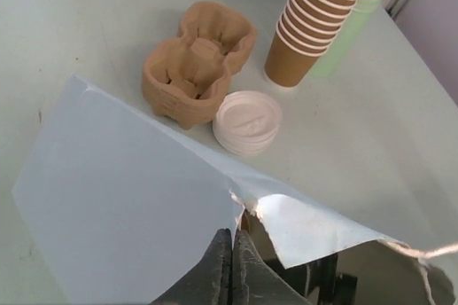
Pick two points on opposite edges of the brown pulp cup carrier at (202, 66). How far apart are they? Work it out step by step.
Actual span ~ 10.3 cm
Edge pixels: (161, 42), (230, 82)
Apparent span = sqrt((230 - 161)**2 + (82 - 42)**2) = 80 px
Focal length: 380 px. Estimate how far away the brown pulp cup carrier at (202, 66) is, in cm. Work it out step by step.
Distance from the camera = focal length * actual span / apparent span = 380 * 10.3 / 80 = 48.9 cm
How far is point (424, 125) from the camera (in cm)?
72.3
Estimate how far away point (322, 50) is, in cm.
57.3
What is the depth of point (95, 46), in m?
0.563
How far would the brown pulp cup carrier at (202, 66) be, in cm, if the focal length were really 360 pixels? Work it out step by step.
Distance from the camera = focal length * actual span / apparent span = 360 * 10.3 / 80 = 46.4 cm
